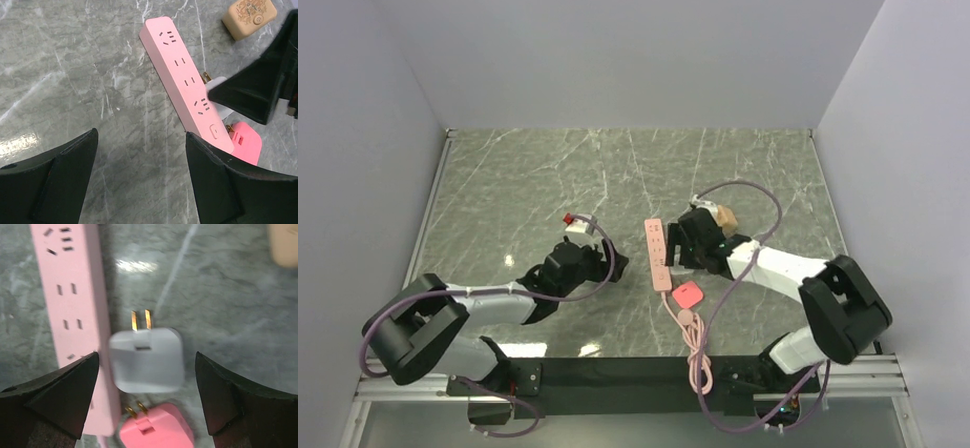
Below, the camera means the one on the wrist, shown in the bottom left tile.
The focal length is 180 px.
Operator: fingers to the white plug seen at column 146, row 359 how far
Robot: about 0.7 centimeters
